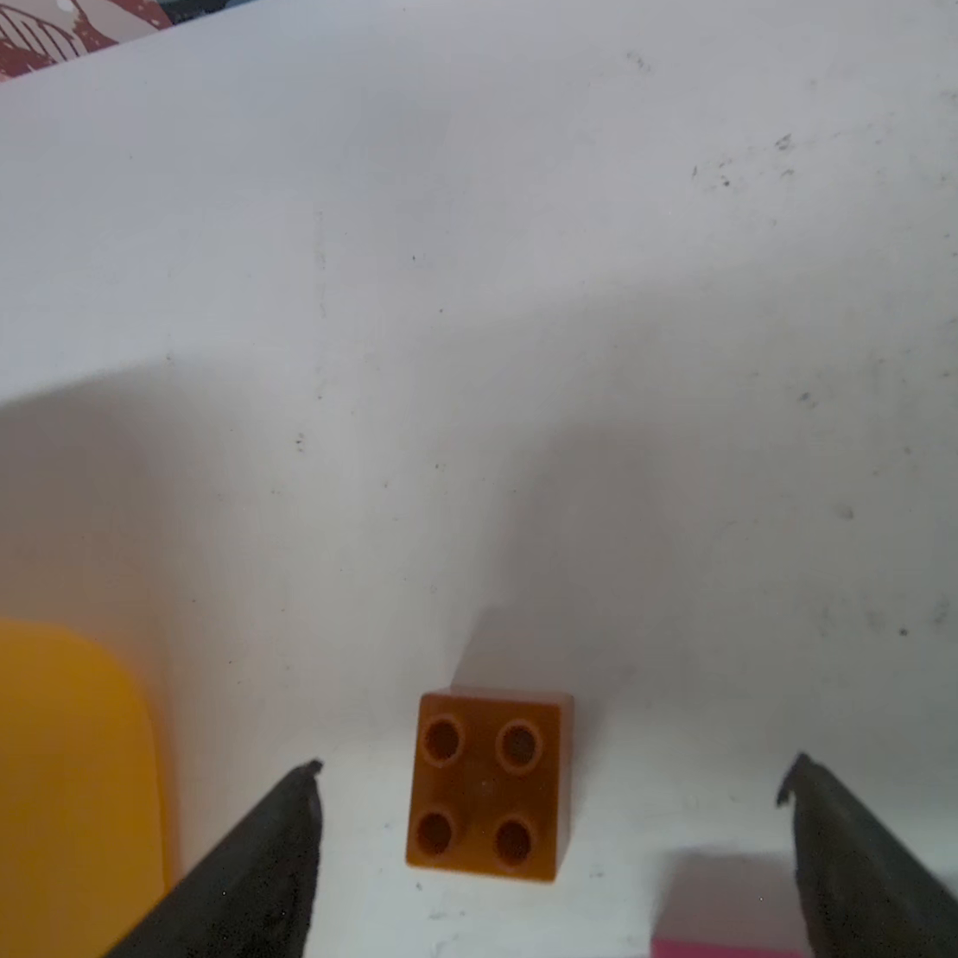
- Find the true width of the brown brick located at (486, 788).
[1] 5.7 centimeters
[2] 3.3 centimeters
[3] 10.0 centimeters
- 2
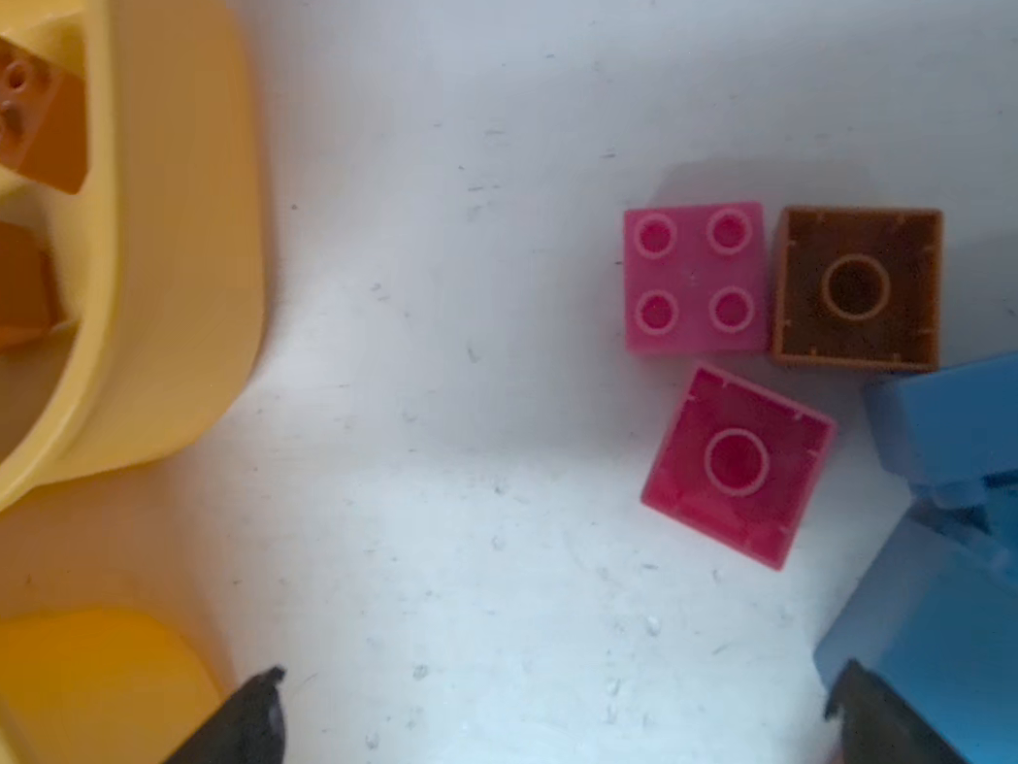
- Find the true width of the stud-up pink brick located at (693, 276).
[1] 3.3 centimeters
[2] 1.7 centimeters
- 1
